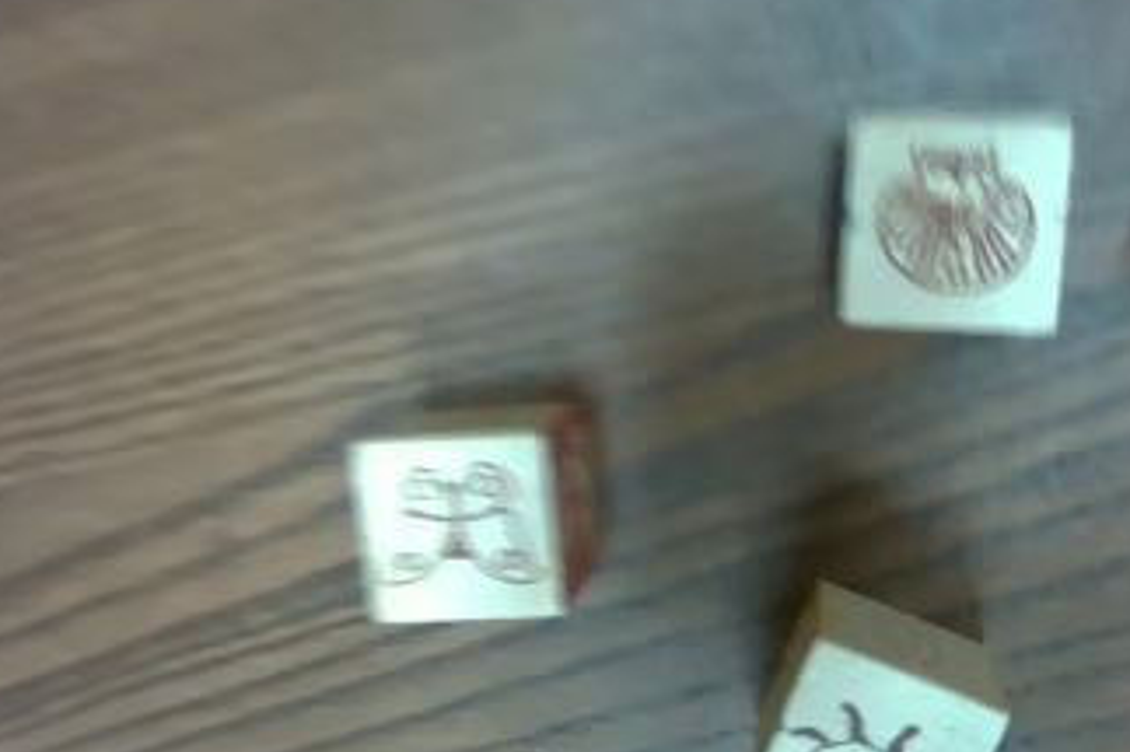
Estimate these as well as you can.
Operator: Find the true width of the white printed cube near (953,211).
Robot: 2.9 cm
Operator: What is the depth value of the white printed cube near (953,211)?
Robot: 15.6 cm
